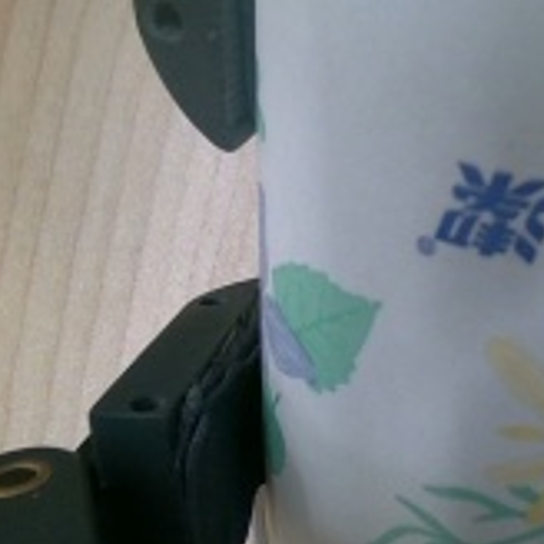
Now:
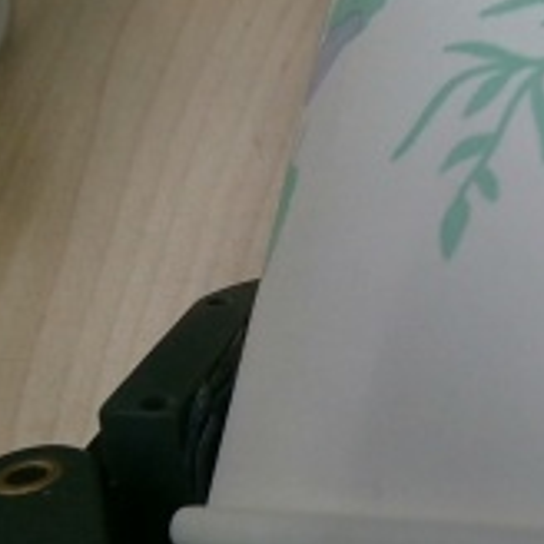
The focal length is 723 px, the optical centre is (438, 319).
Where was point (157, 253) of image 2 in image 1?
[43, 185]
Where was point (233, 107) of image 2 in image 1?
out of view
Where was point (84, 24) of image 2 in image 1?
out of view
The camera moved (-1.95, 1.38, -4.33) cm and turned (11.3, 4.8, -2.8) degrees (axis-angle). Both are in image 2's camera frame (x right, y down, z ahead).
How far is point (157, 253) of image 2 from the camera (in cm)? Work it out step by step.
Match in image 1: (43, 185)
Lens distortion: small
Without the rotation = (43, 185) rotated by (-11.3, -4.8, 2.8) degrees = (-27, 305)
Disparity in x = -27 - 157 = -184 px
Pixels from centre = -27 - 438 = -465 px
Depth = (focal length × move right - pixels from centre × move ahead) / disparity = (723 × (-1.95) - (-465) × (-4.33)) / (-184) = (-1409.85 - 2013.45) / (-184) = -3423.3 / (-184) = 18.6 cm
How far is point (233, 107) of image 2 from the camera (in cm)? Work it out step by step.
Match in image 1: out of view, so can't triangulate
Depth by eye ≈ 20.0 cm
